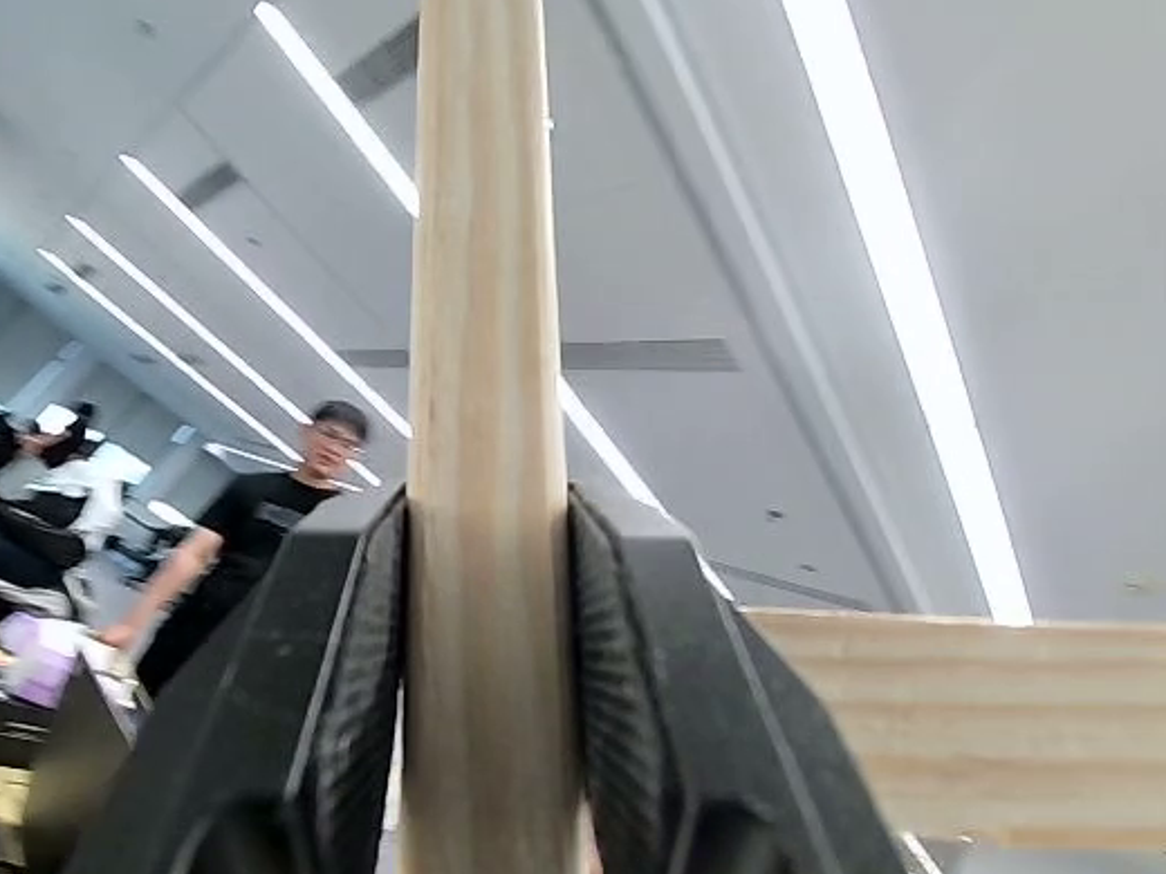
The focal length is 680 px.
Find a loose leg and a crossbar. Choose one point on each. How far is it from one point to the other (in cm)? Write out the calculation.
Loose leg: at (489, 263), depth ≈ 10.6 cm
Crossbar: at (989, 729), depth ≈ 10.4 cm
Offset across the image ≈ 10.5 cm
Depth offset = 10.6 - 10.4 = 0.2 cm
Straight-line distance = sqrt(offset across the image^2 + depth offset^2) = sqrt(10.5^2 + 0.2^2) = 10.5 cm
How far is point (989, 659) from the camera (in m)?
0.11
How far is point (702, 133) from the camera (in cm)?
194.0
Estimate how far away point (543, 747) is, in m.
0.08
